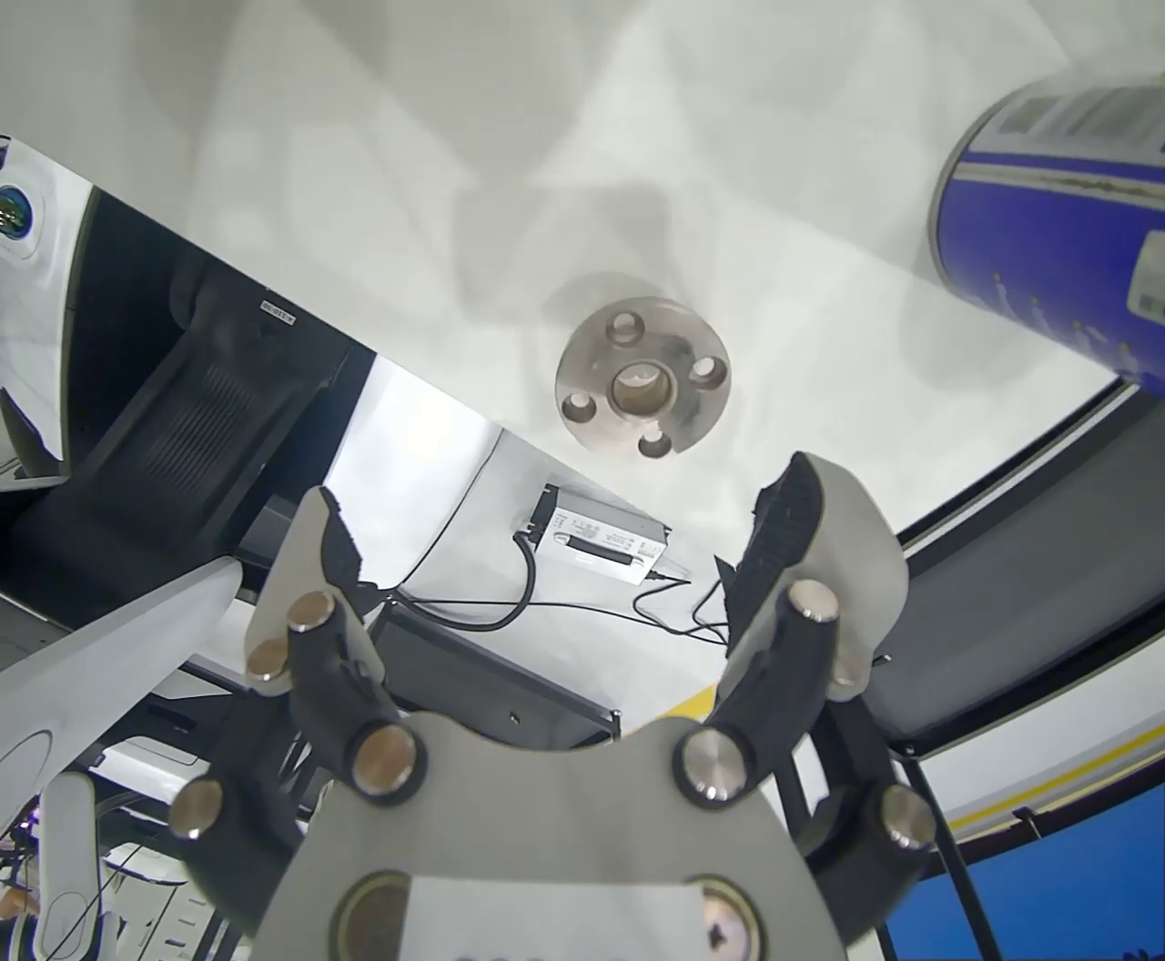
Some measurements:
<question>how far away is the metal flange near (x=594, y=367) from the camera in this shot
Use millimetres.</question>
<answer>The metal flange near (x=594, y=367) sits about 140 mm away.</answer>
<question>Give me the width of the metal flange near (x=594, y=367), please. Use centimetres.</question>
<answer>Approximately 5.5 cm.</answer>
